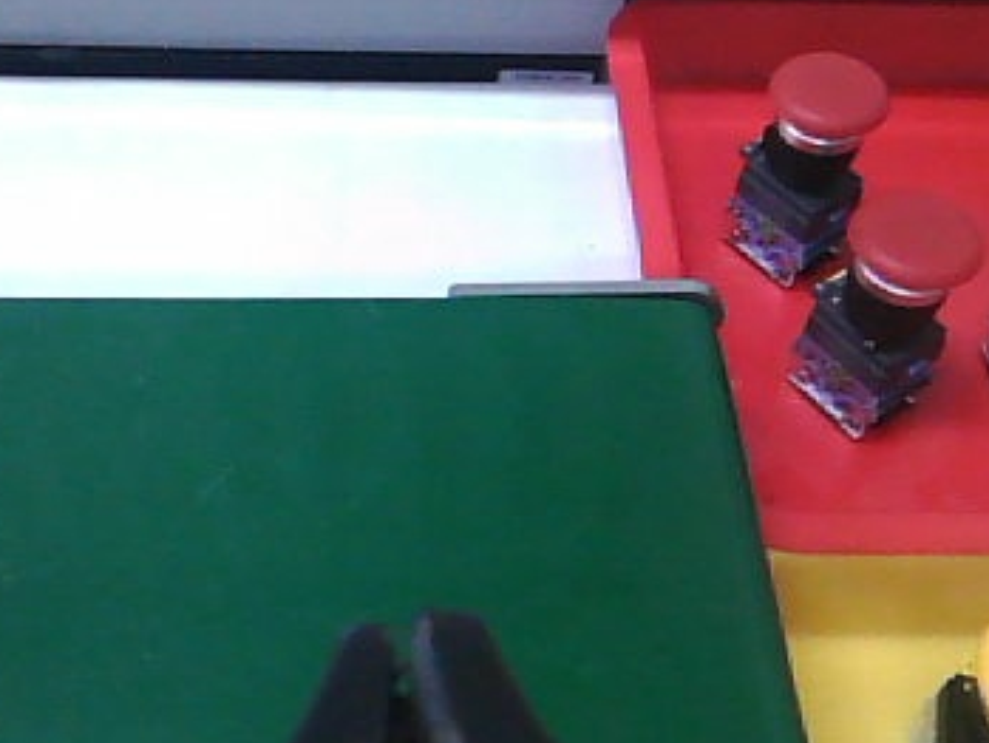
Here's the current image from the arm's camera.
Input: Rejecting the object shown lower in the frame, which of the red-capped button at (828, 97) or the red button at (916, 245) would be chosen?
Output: the red-capped button
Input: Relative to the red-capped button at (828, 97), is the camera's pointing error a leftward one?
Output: yes
